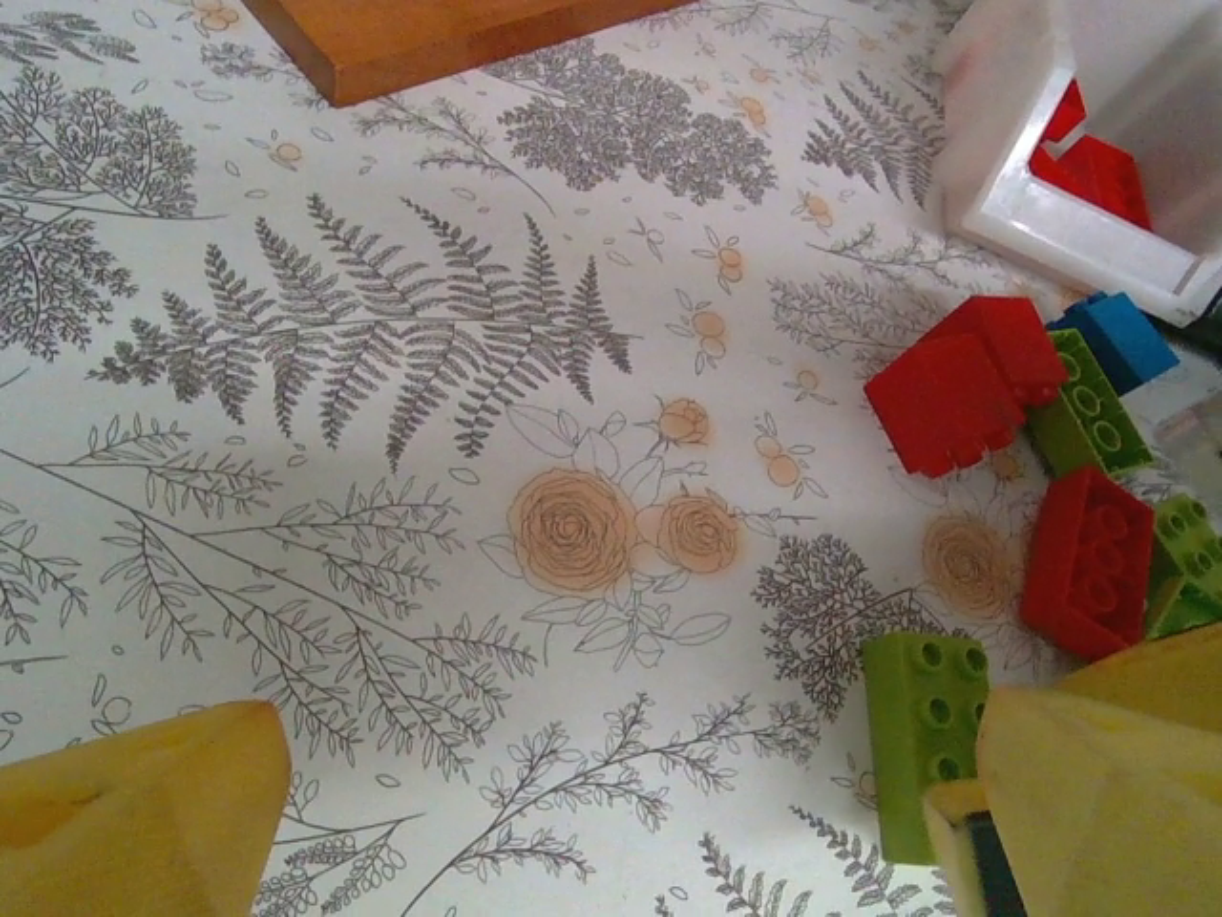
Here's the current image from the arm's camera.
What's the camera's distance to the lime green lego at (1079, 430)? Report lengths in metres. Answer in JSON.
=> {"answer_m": 0.284}
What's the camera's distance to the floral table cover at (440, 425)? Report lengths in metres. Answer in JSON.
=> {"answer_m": 0.225}
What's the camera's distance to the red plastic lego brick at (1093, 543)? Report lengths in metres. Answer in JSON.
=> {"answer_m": 0.263}
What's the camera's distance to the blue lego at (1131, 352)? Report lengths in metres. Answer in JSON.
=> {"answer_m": 0.301}
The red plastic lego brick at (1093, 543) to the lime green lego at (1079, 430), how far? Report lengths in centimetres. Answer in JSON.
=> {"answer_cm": 4.7}
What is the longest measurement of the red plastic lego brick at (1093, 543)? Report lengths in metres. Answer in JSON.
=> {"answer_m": 0.070}
